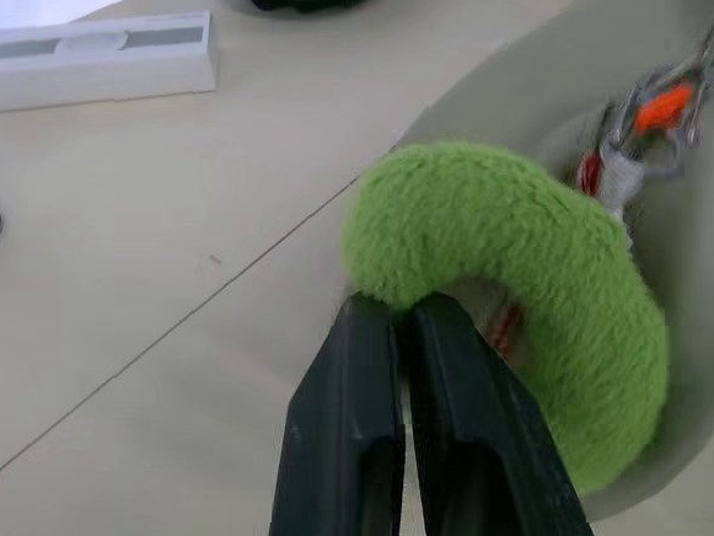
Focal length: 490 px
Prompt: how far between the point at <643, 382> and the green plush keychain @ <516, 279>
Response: approx. 0.029 m

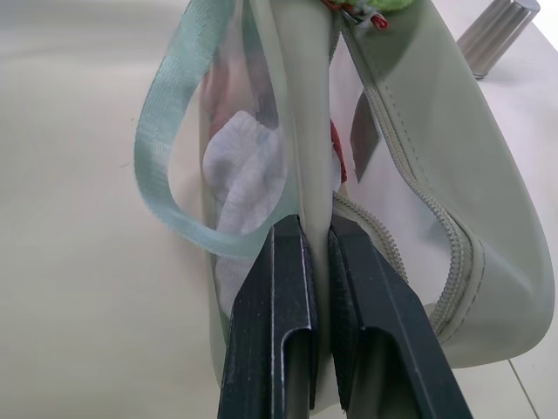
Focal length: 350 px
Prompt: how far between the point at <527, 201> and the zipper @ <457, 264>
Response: approx. 0.049 m

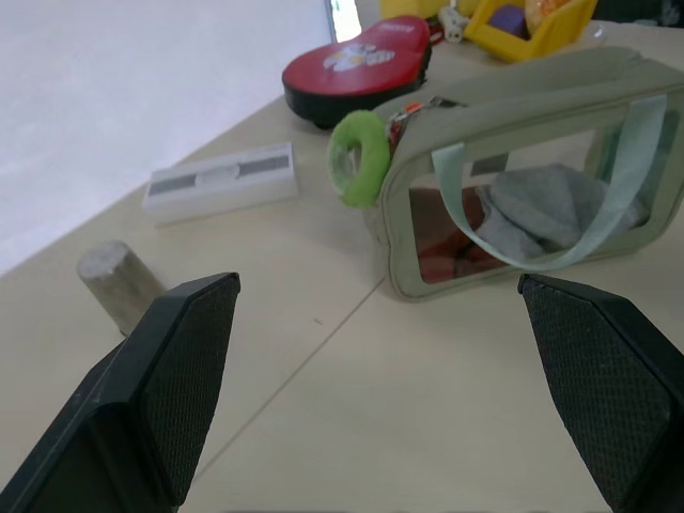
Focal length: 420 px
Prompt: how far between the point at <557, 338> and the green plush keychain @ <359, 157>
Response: approx. 0.240 m

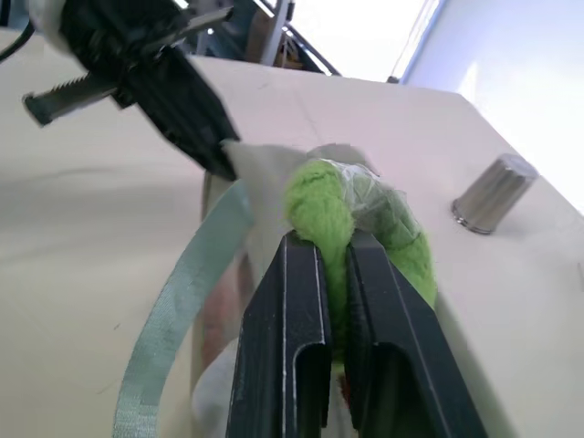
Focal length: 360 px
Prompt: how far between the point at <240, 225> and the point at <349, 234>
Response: approx. 0.073 m

